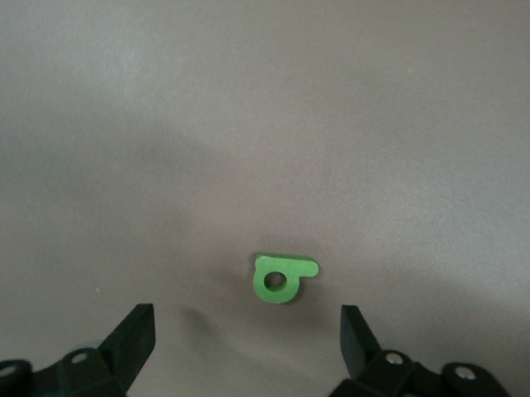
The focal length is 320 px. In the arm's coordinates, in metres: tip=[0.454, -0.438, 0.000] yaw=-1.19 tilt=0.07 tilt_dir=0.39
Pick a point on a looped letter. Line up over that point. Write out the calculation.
Looped letter: pixel (282, 279)
Where the gripper would land: (248, 317)
Error right in the image ≈ 0.019 m
Error up in the image ≈ 0.020 m
Image right, in the arm's axes = (cos(yaw), sin(yaw)) = (cos(-1.19), sin(-1.19)) = (0.372, -0.928)
Image up, in the arm's axes = (-sin(yaw), cos(yaw)) = (0.928, 0.372)
Move = error right × image right + error up × image up = 0.019 × (0.372, -0.928) + 0.020 × (0.928, 0.372) = (0.026, -0.010) m
Goal = tip + move = (0.454, -0.438) + (0.026, -0.010) = (0.480, -0.448) m
Length of the move = √(0.026² + (-0.010)²) = 0.028 m
Lined up already (within 0.02 m)? 0.028 ≥ 0.02, so no
